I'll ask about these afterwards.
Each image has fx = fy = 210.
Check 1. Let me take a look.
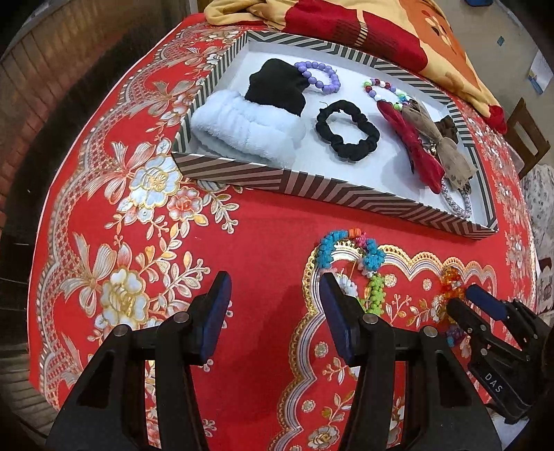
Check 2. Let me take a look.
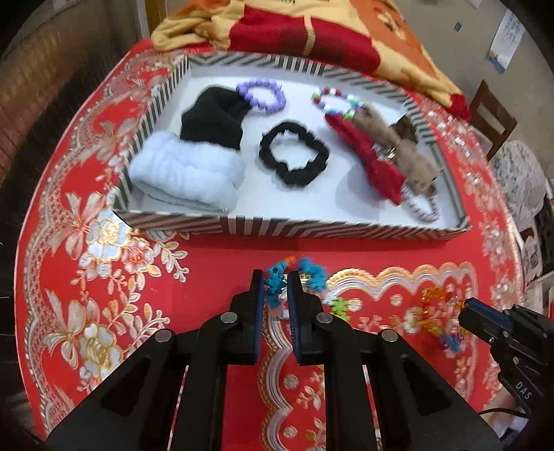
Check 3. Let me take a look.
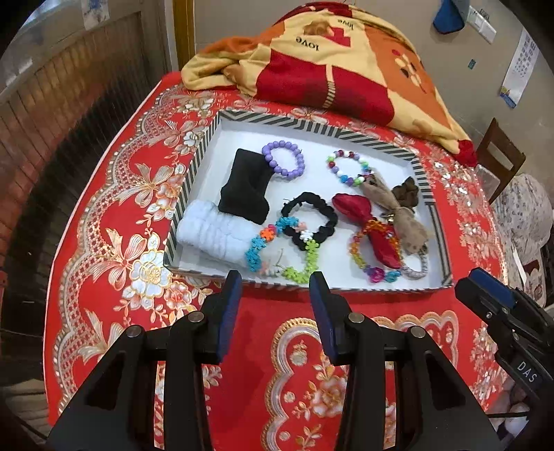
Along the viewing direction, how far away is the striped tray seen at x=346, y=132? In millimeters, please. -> I'd say 282 mm.
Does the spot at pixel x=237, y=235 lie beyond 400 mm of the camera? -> no
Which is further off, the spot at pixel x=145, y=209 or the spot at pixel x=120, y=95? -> The spot at pixel x=120, y=95.
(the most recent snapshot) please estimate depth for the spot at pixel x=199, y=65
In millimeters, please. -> Its depth is about 324 mm.
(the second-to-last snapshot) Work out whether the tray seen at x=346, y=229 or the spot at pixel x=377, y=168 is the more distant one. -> That would be the spot at pixel x=377, y=168.
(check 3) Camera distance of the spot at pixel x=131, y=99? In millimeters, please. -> About 391 mm from the camera.
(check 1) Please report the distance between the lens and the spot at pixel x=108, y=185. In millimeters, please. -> 153 mm from the camera.
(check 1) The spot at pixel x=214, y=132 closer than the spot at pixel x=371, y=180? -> yes
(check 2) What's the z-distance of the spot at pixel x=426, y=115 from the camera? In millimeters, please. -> Roughly 295 mm from the viewpoint.
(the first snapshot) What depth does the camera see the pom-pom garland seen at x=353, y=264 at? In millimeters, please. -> Maybe 151 mm.
